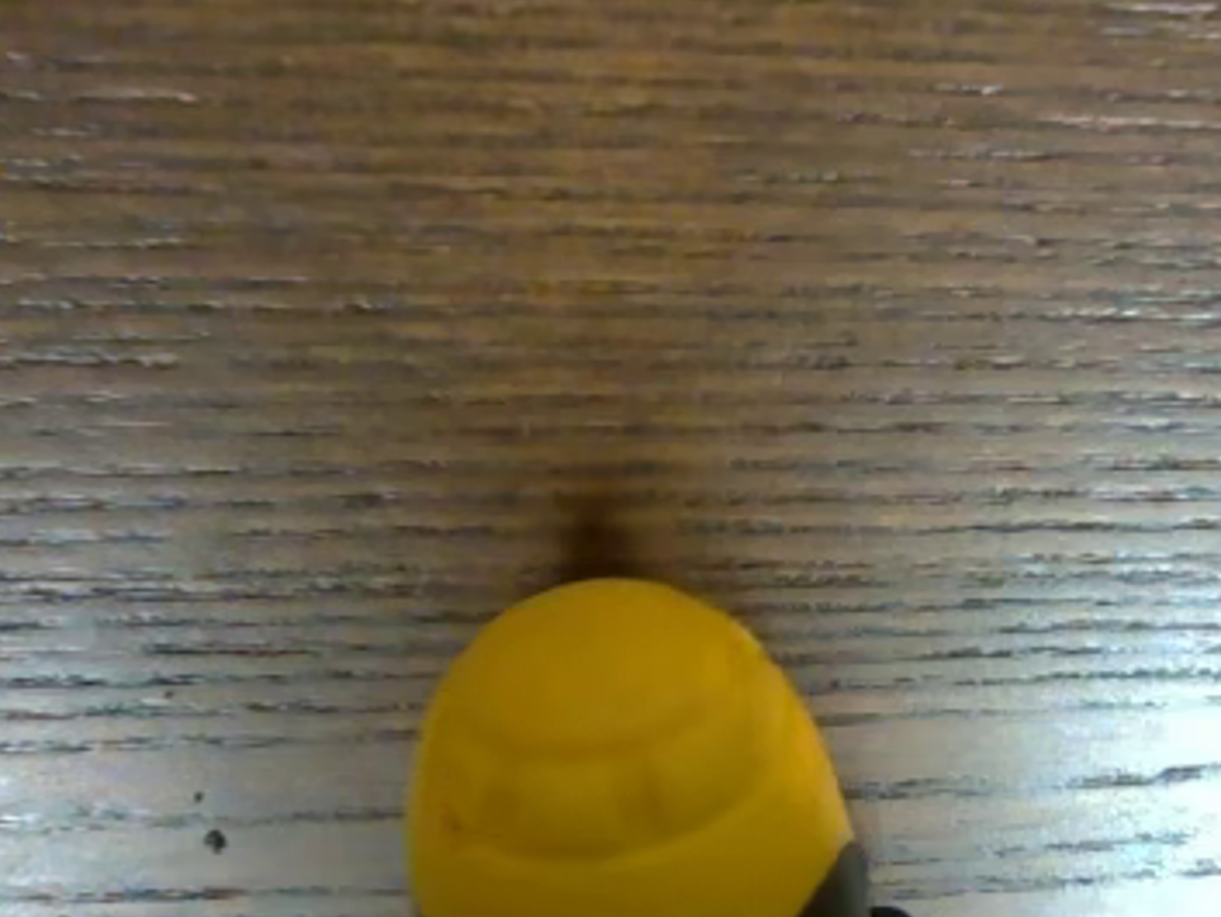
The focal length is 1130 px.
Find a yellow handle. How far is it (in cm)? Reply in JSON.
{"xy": [627, 814], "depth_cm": 6.7}
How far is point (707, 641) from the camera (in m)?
0.073
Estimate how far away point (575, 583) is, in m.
0.079
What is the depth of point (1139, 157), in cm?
7.2
